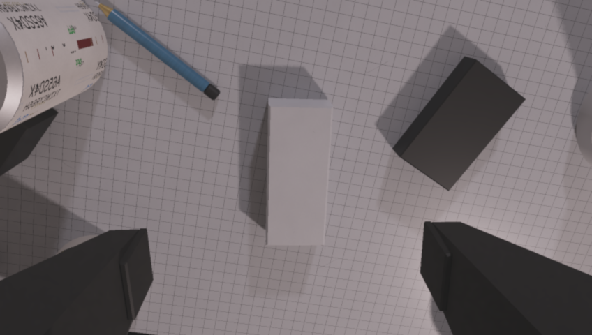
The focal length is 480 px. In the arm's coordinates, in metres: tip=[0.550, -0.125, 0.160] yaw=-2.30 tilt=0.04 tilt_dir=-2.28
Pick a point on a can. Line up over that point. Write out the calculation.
Can: at (47, 55)
Where the gripper would land: (273, 108)
Gap right in the image ≈ -0.103 m
Gap up in the image ≈ 0.042 m
Image right, in the arm's axes = (cos(yaw), sin(yaw)) = (cos(-2.30), sin(-2.30)) = (-0.666, -0.746)
Image up, in the arm's axes = (-sin(yaw), cos(yaw)) = (0.746, -0.666)
Move = gap right × image right + gap up × image up = -0.103 × (-0.666, -0.746) + 0.042 × (0.746, -0.666) = (0.100, 0.049) m
New position = tip + move = (0.550, -0.125) + (0.100, 0.049) = (0.650, -0.076) m
Distance to move = √(0.100² + 0.049²) = 0.111 m
Lined up before the move (within 0.02 m)? 0.111 ≥ 0.02, so no
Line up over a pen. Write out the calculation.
Pen: at (159, 51)
Where the gripper would land: (273, 108)
Gap right in the image ≈ -0.070 m
Gap up in the image ≈ 0.035 m
Image right, in the arm's axes = (cos(yaw), sin(yaw)) = (cos(-2.30), sin(-2.30)) = (-0.666, -0.746)
Image up, in the arm's axes = (-sin(yaw), cos(yaw)) = (0.746, -0.666)
Move = gap right × image right + gap up × image up = -0.070 × (-0.666, -0.746) + 0.035 × (0.746, -0.666) = (0.073, 0.029) m
New position = tip + move = (0.550, -0.125) + (0.073, 0.029) = (0.623, -0.096) m
Distance to move = √(0.073² + 0.029²) = 0.079 m
Lined up before the move (within 0.02 m)? 0.079 ≥ 0.02, so no
